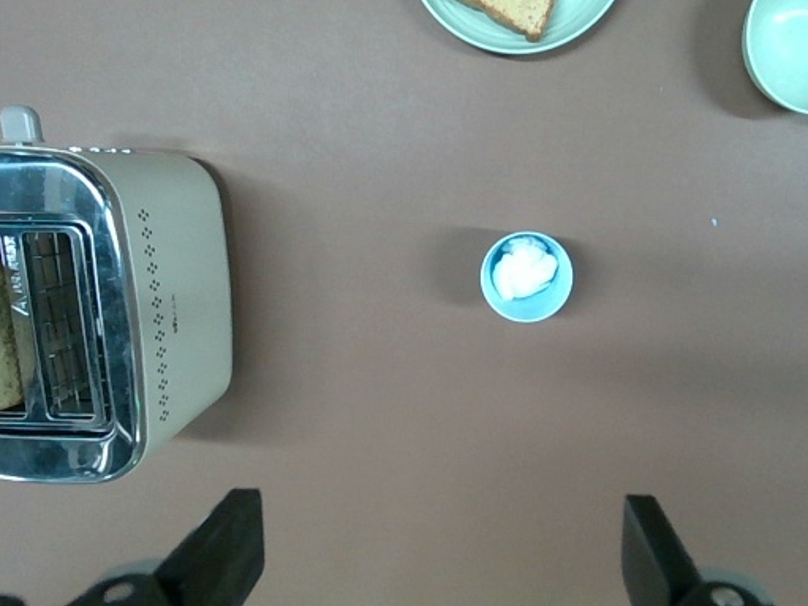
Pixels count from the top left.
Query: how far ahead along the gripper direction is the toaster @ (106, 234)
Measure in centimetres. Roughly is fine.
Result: approx. 27 cm
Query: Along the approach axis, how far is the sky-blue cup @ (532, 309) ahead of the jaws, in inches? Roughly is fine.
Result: approx. 15 in
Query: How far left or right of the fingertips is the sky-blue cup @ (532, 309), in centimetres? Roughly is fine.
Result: 5 cm to the right
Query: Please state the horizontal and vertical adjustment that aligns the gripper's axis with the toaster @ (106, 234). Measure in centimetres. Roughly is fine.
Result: 25 cm to the left; 8 cm up
